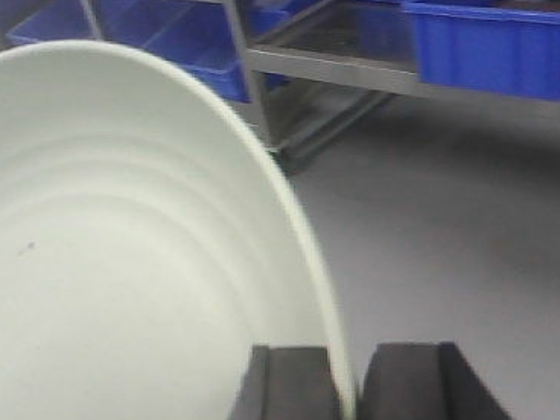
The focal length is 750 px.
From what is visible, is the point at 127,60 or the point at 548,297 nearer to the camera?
the point at 127,60

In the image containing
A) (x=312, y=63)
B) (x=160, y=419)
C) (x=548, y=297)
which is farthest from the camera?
(x=312, y=63)

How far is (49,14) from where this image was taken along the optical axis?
2.869 meters

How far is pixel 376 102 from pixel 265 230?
2.269m

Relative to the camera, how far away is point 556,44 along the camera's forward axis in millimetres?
1312

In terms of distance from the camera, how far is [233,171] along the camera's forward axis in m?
0.179

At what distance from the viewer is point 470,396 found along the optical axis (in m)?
0.098

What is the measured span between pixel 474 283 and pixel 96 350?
1444 millimetres

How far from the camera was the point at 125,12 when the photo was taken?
8.412ft

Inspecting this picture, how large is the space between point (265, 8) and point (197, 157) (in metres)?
2.037

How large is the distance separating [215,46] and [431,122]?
732 millimetres

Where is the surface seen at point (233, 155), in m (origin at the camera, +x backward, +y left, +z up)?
(-0.173, 0.011, 0.012)

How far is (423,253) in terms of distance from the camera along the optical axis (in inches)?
67.61

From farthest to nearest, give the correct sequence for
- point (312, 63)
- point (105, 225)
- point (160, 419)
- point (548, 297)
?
point (312, 63)
point (548, 297)
point (105, 225)
point (160, 419)

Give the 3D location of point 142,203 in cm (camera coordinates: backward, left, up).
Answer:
(-23.3, 4.1, 0.2)

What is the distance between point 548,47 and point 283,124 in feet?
3.107

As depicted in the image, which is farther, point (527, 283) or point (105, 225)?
point (527, 283)

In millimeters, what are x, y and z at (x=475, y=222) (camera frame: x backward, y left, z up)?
(-1772, -465, -31)

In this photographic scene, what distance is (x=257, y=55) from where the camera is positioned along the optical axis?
6.391 ft

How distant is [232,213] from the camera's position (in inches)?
7.70

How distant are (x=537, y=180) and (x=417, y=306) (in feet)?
1.773

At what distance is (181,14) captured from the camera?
2.473 metres
